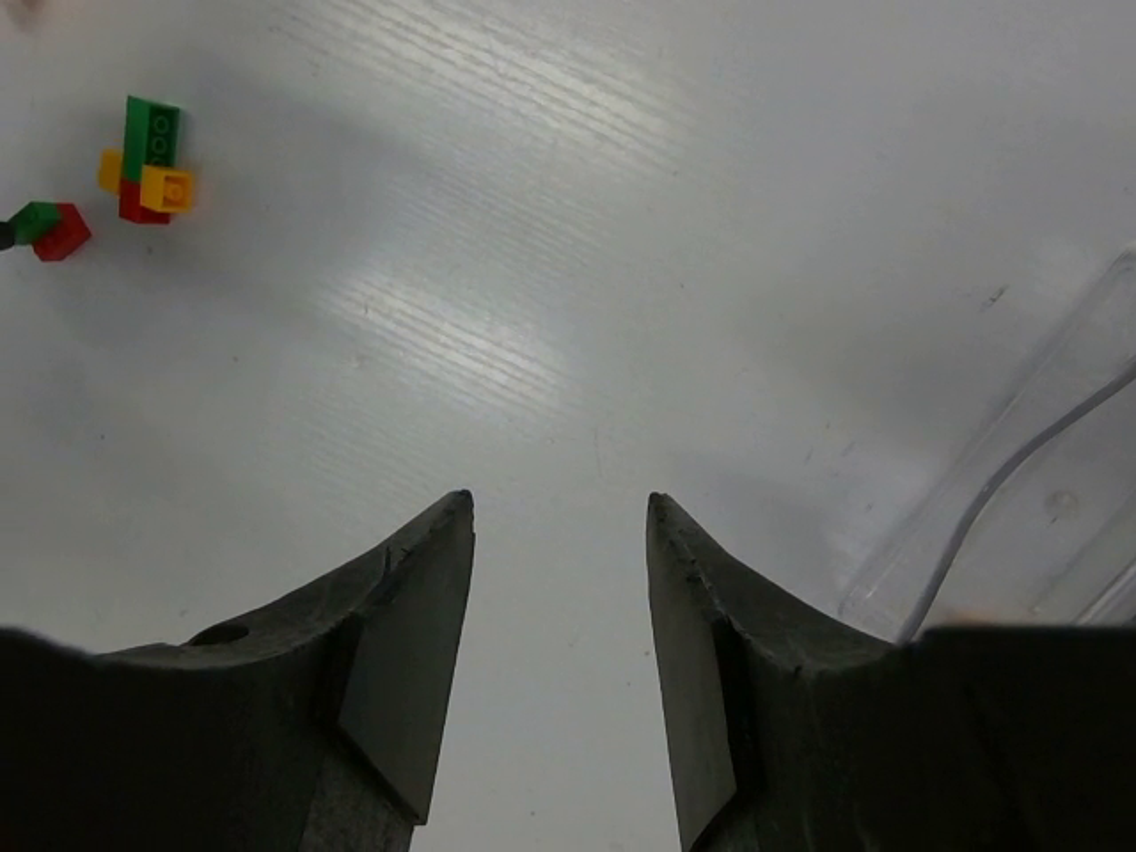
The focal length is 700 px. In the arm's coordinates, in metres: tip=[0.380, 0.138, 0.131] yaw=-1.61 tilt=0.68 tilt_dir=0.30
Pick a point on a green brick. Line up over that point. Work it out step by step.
Green brick: pixel (38, 217)
Spot straight below the gripper: (653, 398)
Gap right in the picture ≈ -0.257 m
Gap up in the picture ≈ 0.068 m
Picture right, in the arm's axes = (cos(yaw), sin(yaw)) = (cos(-1.61), sin(-1.61)) = (-0.039, -0.999)
Picture up, in the arm's axes = (-sin(yaw), cos(yaw)) = (0.999, -0.039)
Move = gap right · picture right + gap up · picture up = -0.257 · (-0.039, -0.999) + 0.068 · (0.999, -0.039) = (0.078, 0.254) m
New position = tip + move = (0.380, 0.138) + (0.078, 0.254) = (0.458, 0.392) m
Length of the move = √(0.078² + 0.254²) = 0.266 m
Lined up before the move (within 0.02 m)? 0.266 ≥ 0.02, so no
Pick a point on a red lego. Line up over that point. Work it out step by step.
Red lego: pixel (68, 235)
Spot straight below the gripper: (653, 398)
Gap right in the picture ≈ -0.256 m
Gap up in the picture ≈ 0.061 m
Picture right, in the arm's axes = (cos(yaw), sin(yaw)) = (cos(-1.61), sin(-1.61)) = (-0.039, -0.999)
Picture up, in the arm's axes = (-sin(yaw), cos(yaw)) = (0.999, -0.039)
Move = gap right · picture right + gap up · picture up = -0.256 · (-0.039, -0.999) + 0.061 · (0.999, -0.039) = (0.071, 0.253) m
New position = tip + move = (0.380, 0.138) + (0.071, 0.253) = (0.451, 0.391) m
Length of the move = √(0.071² + 0.253²) = 0.263 m
Lined up before the move (within 0.02 m)? 0.263 ≥ 0.02, so no
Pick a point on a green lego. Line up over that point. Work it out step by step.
Green lego: pixel (151, 123)
Spot straight below the gripper: (653, 398)
Gap right in the picture ≈ -0.199 m
Gap up in the picture ≈ 0.103 m
Picture right, in the arm's axes = (cos(yaw), sin(yaw)) = (cos(-1.61), sin(-1.61)) = (-0.039, -0.999)
Picture up, in the arm's axes = (-sin(yaw), cos(yaw)) = (0.999, -0.039)
Move = gap right · picture right + gap up · picture up = -0.199 · (-0.039, -0.999) + 0.103 · (0.999, -0.039) = (0.111, 0.195) m
New position = tip + move = (0.380, 0.138) + (0.111, 0.195) = (0.491, 0.333) m
Length of the move = √(0.111² + 0.195²) = 0.224 m
Lined up before the move (within 0.02 m)? 0.224 ≥ 0.02, so no
